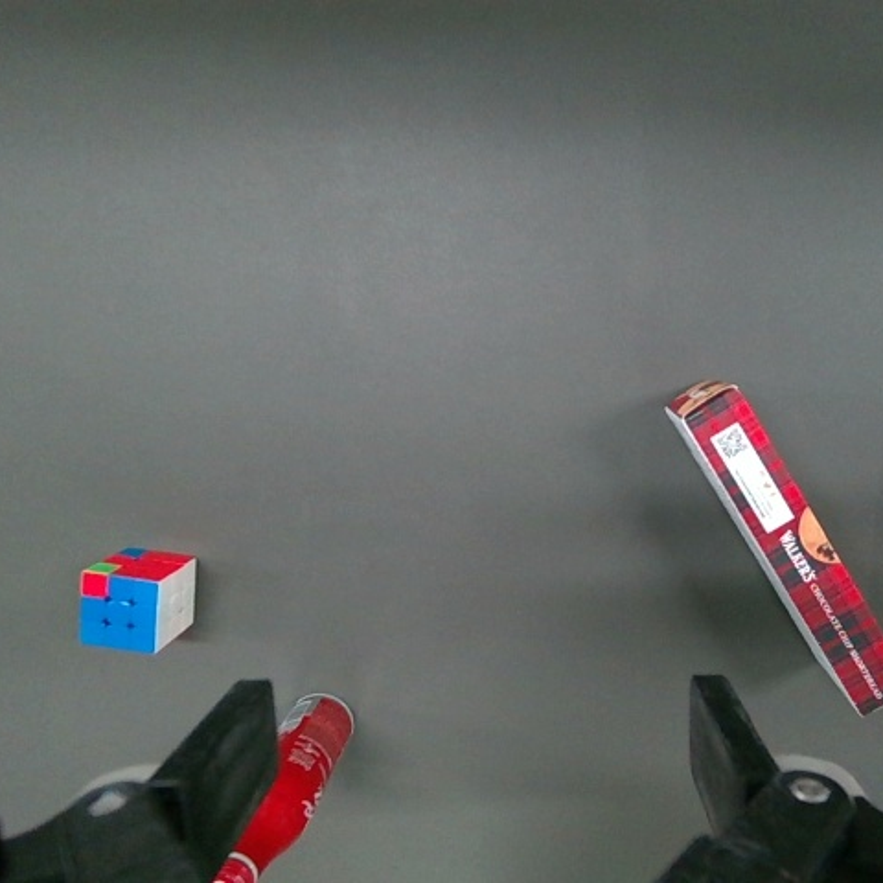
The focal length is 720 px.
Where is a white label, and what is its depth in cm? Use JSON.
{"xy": [731, 442], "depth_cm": 44.6}
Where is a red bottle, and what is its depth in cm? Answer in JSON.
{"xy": [317, 727], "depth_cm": 50.1}
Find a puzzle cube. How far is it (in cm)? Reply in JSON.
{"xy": [138, 593], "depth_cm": 48.0}
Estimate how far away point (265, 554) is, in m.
0.55
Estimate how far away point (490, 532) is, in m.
0.54
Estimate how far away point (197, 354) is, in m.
0.52
